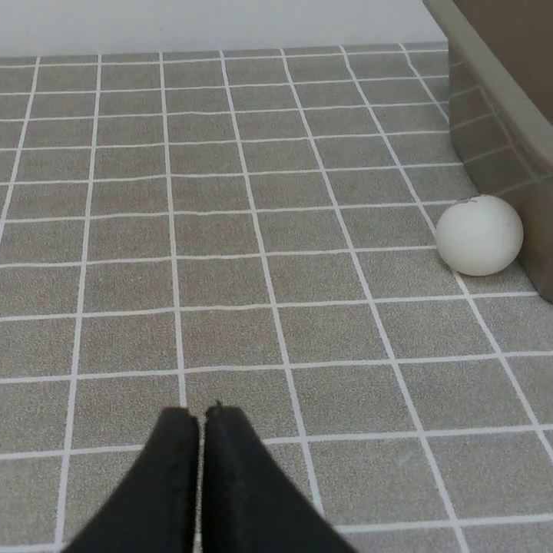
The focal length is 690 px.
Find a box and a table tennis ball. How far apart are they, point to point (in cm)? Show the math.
Box: at (538, 146), depth ~ 29.5 cm
Table tennis ball: at (478, 236), depth ~ 35.0 cm
Gap across the image ~ 3.4 cm
Depth gap = 35.0 - 29.5 = 5.5 cm
Total distance = sqrt(gap across the image**2 + depth gap**2) = sqrt(3.4**2 + 5.5**2) = 6.5 cm
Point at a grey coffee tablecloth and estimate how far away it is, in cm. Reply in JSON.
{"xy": [123, 230], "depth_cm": 38.6}
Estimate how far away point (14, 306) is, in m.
0.344
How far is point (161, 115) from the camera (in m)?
0.479
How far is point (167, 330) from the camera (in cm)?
33.4
